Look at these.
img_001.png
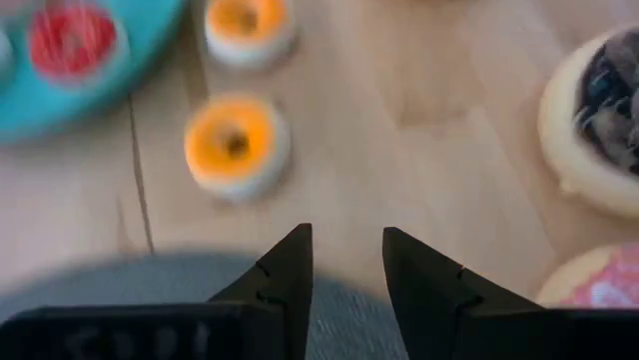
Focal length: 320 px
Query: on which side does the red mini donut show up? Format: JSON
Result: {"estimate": "left"}
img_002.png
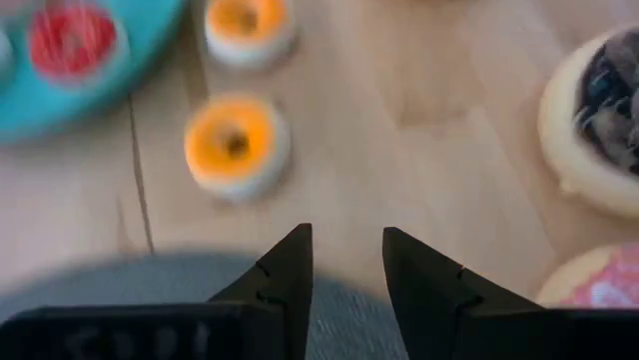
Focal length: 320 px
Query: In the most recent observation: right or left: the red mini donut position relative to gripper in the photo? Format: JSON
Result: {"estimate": "left"}
